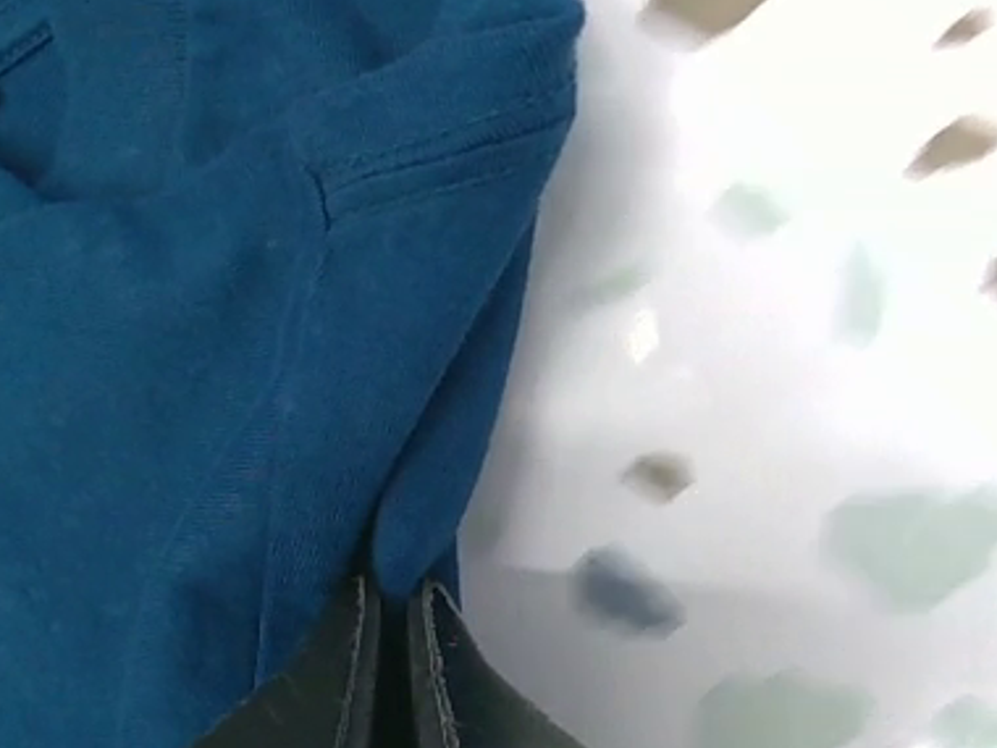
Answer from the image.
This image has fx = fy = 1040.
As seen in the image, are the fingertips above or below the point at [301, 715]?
above
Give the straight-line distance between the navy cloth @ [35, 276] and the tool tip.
7.5 centimeters
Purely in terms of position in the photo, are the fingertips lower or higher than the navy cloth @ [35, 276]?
lower
